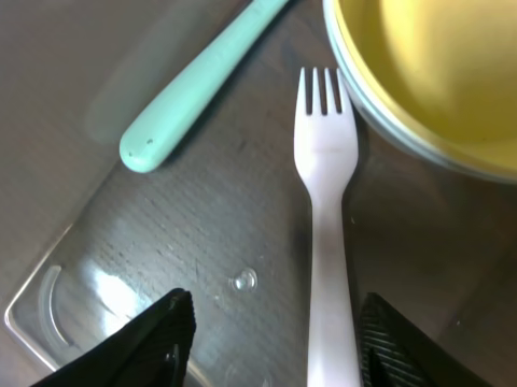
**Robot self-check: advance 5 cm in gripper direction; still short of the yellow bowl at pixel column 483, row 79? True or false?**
True.

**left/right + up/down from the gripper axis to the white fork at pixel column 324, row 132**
Right by 2.1 cm, up by 3.4 cm.

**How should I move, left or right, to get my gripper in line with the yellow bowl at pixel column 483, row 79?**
Right.

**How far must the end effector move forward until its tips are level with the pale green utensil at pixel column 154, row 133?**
7.4 cm.

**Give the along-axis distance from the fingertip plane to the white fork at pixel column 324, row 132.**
6.8 cm.

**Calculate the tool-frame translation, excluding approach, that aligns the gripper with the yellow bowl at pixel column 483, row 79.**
Right by 8.1 cm, up by 5.5 cm.

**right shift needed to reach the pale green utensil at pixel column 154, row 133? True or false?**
False.

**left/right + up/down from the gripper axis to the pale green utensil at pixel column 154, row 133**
Left by 5.1 cm, up by 3.2 cm.

